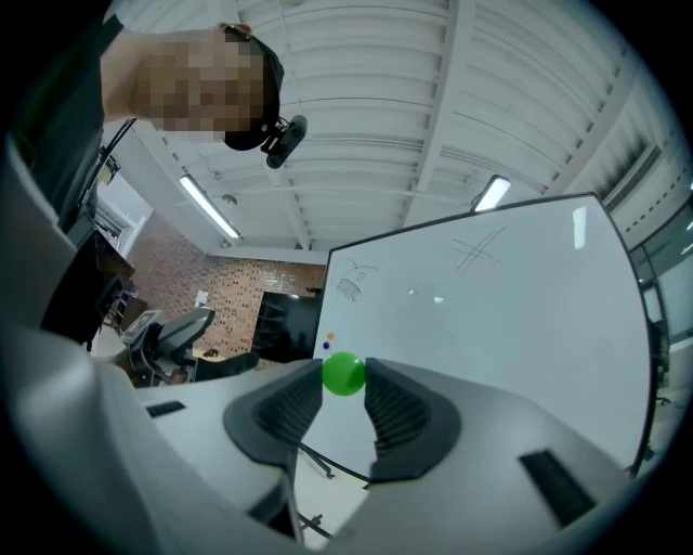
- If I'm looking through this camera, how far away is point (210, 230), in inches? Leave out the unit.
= 109.4
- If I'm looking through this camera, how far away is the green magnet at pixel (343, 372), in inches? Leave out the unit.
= 3.9
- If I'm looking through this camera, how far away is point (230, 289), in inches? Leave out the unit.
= 102.8
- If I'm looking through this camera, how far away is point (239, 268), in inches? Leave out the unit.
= 109.4
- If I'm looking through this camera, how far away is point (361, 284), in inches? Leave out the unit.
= 24.7
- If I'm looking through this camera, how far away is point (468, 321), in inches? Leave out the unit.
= 14.5
